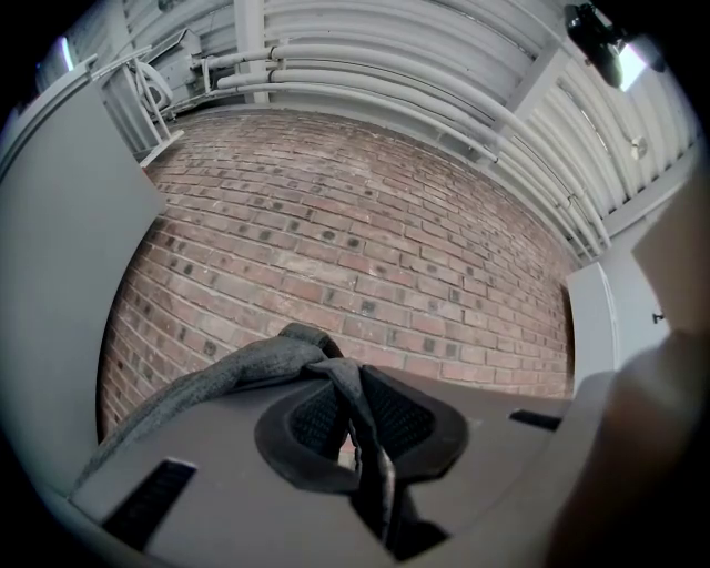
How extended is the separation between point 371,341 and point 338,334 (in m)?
0.084

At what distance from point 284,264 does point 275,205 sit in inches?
9.02

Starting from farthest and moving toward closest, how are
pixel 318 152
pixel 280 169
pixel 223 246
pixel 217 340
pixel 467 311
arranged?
pixel 318 152 > pixel 280 169 > pixel 467 311 > pixel 223 246 > pixel 217 340

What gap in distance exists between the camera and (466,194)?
2.380 ft

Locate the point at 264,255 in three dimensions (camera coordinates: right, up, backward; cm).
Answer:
(-25.4, 8.1, -44.0)

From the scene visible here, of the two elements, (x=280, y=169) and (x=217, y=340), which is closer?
(x=217, y=340)

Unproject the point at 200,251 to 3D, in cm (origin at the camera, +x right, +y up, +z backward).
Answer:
(-47.9, 10.3, -40.9)

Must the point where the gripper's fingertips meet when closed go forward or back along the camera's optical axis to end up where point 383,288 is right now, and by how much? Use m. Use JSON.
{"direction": "forward", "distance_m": 0.355}

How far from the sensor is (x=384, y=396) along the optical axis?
7.9 cm

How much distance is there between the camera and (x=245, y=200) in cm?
49.2

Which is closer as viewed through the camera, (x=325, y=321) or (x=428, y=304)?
(x=325, y=321)

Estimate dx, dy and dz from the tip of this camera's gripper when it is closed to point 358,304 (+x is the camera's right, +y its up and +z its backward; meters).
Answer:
(0.005, -0.001, -0.329)

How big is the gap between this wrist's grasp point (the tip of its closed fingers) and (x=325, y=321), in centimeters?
31.4

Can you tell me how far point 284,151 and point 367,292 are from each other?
73.7cm

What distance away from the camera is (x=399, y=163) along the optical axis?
703 mm

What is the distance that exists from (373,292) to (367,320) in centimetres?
7.9

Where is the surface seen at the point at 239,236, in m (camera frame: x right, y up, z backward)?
(-0.352, 0.145, -0.446)

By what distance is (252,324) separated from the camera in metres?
0.377

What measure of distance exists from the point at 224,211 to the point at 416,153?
99.1 cm

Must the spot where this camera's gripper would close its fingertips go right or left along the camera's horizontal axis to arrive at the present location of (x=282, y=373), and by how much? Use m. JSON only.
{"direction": "left", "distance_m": 0.048}

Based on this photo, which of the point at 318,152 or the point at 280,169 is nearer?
the point at 280,169

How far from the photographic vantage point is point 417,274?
500 mm

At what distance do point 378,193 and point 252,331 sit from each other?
24.50 inches

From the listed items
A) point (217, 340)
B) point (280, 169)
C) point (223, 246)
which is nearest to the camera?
point (217, 340)

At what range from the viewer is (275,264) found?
0.437 metres

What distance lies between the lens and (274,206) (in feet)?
1.639

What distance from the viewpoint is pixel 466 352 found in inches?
17.44
